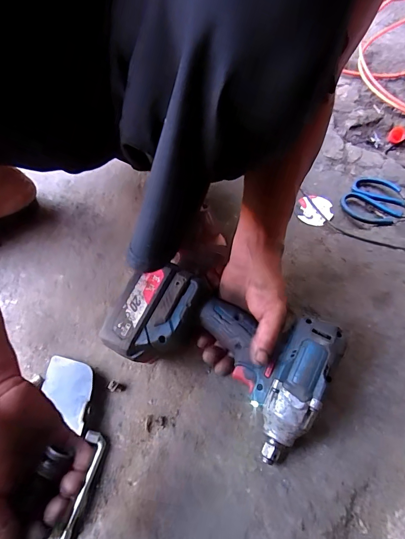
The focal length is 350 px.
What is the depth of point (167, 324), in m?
0.357
